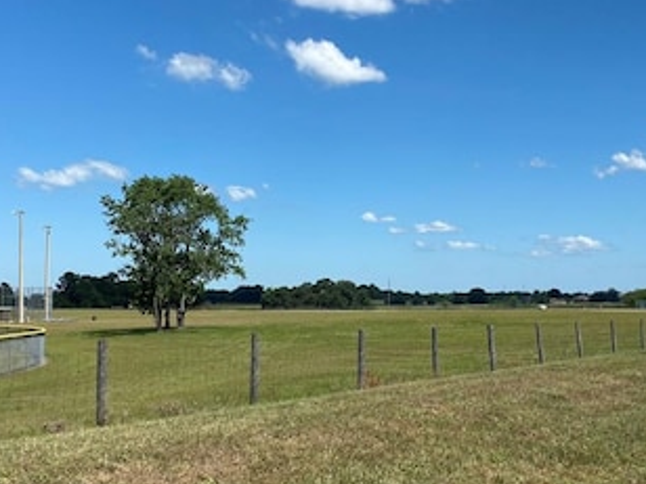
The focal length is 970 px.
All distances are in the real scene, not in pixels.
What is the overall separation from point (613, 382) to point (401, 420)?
6.05m

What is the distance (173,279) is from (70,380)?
42.9 m

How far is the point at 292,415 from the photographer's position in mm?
10690

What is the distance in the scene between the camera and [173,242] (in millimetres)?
69861

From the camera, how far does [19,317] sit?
77.6 m

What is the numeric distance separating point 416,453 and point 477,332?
4406 cm

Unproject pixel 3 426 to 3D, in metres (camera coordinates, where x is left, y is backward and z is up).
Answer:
(4.72, -15.14, -2.75)

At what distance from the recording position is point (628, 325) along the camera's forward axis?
6012 cm

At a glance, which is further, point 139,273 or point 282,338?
point 139,273

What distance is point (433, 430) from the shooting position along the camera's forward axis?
9837mm

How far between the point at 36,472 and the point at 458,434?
4194 mm

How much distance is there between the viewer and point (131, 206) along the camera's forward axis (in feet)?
228

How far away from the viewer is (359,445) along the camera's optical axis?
896 centimetres

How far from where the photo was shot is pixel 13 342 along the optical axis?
29228 millimetres

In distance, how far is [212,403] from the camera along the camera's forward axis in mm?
17393

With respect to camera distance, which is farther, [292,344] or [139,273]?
[139,273]

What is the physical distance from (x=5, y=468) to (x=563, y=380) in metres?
9.37

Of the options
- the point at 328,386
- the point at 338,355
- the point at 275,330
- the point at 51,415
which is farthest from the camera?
the point at 275,330

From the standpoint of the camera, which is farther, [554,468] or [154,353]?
[154,353]

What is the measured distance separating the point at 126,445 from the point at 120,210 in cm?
6217

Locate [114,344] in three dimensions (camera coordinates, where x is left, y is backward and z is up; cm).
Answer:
(1078, -5226, -537)

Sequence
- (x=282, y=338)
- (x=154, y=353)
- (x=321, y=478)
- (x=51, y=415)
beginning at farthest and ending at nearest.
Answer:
(x=282, y=338) → (x=154, y=353) → (x=51, y=415) → (x=321, y=478)

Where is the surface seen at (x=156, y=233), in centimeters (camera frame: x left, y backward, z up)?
(1156, -6966, 59)
